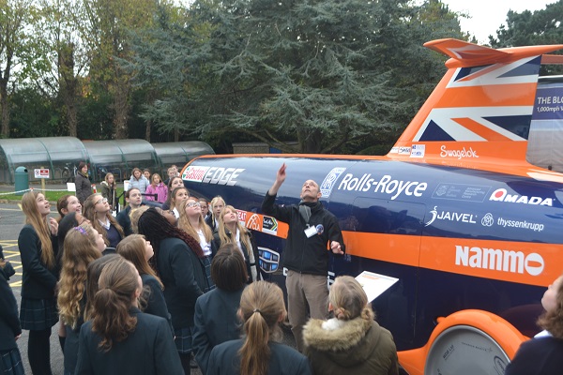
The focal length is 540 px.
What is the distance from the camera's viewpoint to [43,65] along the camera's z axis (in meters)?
33.2

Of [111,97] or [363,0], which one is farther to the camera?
[111,97]

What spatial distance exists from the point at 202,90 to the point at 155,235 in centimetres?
2000

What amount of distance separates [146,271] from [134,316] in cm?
109

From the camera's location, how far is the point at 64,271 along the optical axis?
12.9 feet

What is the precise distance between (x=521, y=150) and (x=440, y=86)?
1.26m

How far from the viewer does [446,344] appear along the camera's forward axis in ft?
14.2

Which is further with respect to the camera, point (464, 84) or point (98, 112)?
point (98, 112)

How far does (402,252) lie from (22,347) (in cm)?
478

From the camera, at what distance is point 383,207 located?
523 centimetres

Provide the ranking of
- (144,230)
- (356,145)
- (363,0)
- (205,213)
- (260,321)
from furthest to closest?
(356,145) → (363,0) → (205,213) → (144,230) → (260,321)

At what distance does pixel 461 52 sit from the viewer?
5324 millimetres

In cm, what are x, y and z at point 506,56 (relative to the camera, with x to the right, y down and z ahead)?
(215, -125, 519)

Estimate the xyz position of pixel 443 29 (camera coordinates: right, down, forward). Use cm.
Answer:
(679, -663, 2281)

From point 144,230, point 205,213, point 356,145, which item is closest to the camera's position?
point 144,230

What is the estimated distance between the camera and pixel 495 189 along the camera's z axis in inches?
174

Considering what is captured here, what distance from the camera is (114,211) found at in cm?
1486

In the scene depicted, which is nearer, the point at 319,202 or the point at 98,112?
the point at 319,202

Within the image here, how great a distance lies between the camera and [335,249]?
527cm

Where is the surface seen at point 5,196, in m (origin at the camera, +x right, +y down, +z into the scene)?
(-11.52, 0.37, 22.67)

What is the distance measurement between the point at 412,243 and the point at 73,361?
113 inches

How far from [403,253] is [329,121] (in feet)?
50.7

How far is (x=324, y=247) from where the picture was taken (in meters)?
5.49
